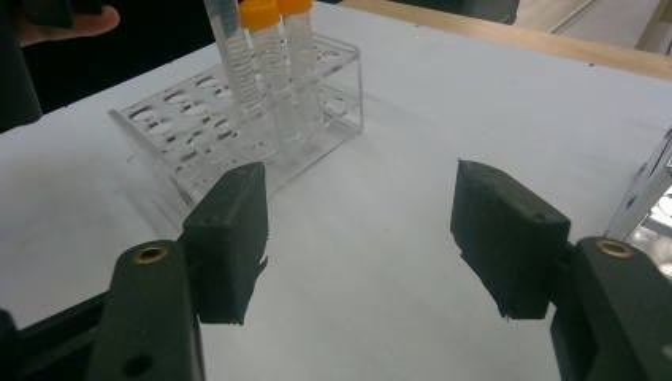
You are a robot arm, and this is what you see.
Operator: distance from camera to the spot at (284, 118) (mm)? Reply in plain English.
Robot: Measured from the camera, the spot at (284, 118) is 232 mm away.
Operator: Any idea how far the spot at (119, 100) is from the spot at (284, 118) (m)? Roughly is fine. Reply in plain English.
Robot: The Euclidean distance from the spot at (119, 100) to the spot at (284, 118) measures 0.25 m.
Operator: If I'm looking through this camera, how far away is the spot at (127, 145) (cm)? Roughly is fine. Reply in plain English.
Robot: The camera sees the spot at (127, 145) at a depth of 32 cm.
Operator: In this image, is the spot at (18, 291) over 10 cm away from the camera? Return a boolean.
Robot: true
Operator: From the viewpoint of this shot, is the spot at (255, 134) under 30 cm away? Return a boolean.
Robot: true
